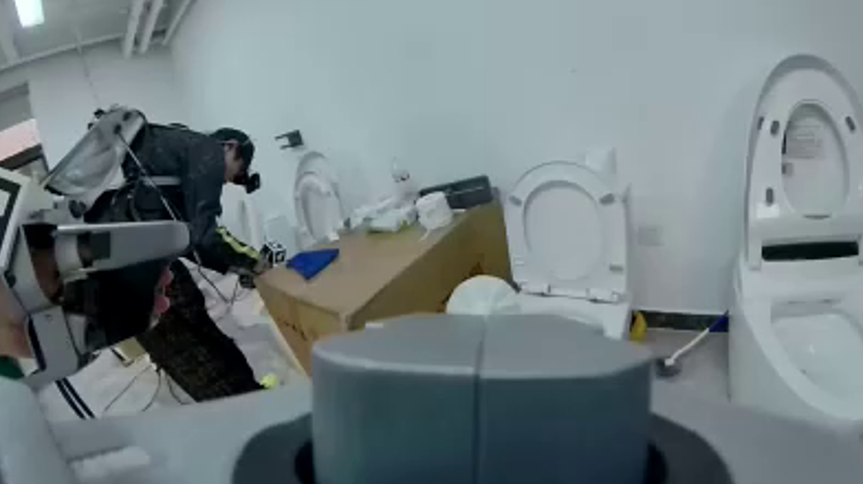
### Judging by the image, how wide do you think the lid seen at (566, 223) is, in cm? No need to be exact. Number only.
35

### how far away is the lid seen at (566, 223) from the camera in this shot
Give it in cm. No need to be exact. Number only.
94

